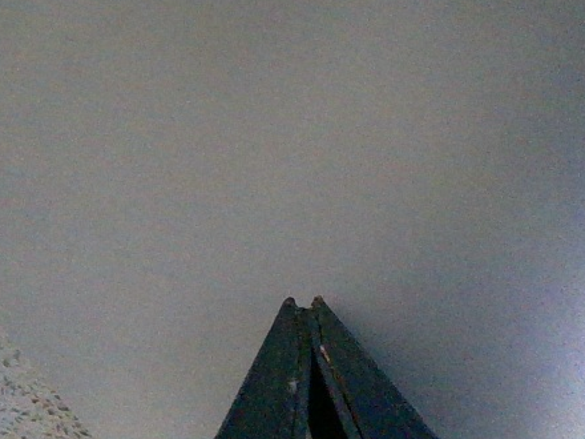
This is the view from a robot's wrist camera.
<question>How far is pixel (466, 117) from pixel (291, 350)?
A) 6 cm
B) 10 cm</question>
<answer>A</answer>
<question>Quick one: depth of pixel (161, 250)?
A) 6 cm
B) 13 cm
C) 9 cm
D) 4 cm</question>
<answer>B</answer>
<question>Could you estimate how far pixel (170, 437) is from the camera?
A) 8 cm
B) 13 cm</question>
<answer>B</answer>
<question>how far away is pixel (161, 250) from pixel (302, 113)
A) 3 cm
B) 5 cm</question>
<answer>B</answer>
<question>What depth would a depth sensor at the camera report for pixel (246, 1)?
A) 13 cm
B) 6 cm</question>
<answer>A</answer>
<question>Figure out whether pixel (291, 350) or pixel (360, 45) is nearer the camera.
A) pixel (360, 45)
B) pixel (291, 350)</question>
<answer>B</answer>
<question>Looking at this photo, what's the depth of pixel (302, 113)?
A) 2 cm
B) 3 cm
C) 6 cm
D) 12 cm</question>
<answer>D</answer>
